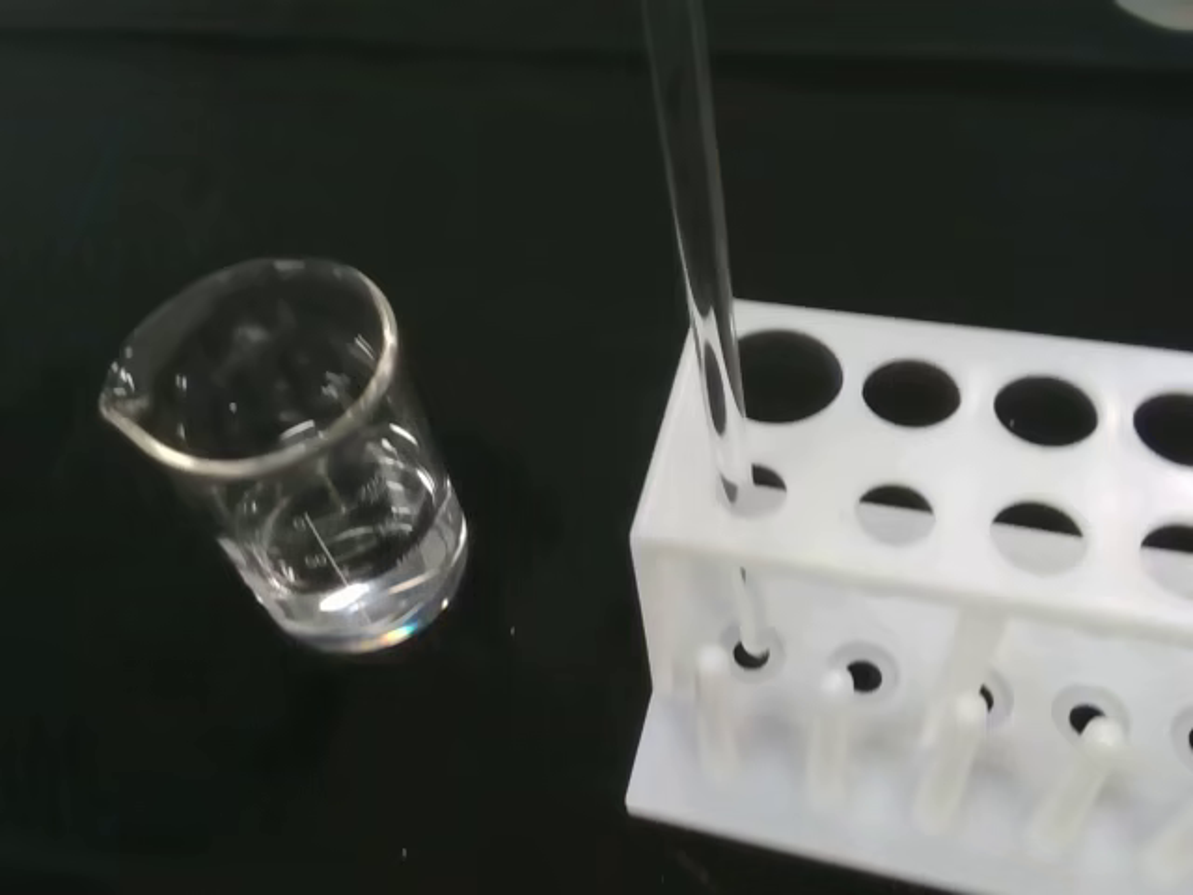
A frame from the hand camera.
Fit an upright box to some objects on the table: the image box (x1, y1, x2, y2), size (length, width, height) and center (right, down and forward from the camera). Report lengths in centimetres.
- clear glass beaker: [99, 259, 468, 653]; [6.9, 6.6, 9.7]; [-7.7, 0.6, 31.4] cm

